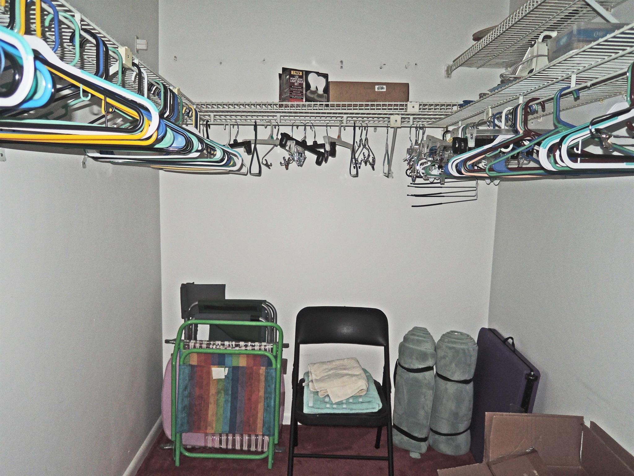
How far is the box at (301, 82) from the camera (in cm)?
206.0
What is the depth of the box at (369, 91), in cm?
215.6
